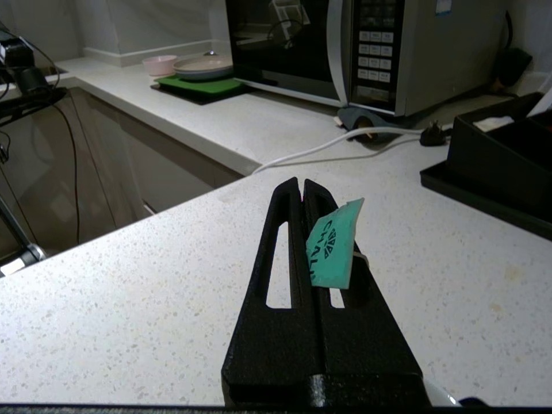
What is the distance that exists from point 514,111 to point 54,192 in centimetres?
152.3

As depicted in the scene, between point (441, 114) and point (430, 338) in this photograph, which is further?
point (441, 114)

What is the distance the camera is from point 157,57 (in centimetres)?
126.0

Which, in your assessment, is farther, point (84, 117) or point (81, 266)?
point (84, 117)

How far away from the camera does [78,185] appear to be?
1500 mm

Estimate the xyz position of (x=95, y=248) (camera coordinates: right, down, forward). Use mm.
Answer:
(-205, 47, 419)

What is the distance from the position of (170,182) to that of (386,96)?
0.62 metres

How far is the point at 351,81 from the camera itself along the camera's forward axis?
66.3 centimetres

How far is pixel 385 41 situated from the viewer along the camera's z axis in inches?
23.21

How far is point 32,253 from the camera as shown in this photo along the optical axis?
39.67 inches

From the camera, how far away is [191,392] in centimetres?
26.3

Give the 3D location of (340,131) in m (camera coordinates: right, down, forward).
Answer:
(0.113, -0.133, 0.671)

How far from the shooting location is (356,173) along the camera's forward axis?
53.3 centimetres

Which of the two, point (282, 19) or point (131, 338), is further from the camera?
point (282, 19)

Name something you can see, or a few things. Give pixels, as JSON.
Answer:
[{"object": "teal tag", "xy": [333, 246]}]

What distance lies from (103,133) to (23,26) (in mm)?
714

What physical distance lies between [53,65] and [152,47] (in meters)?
0.43

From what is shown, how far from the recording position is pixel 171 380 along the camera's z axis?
27.2 centimetres
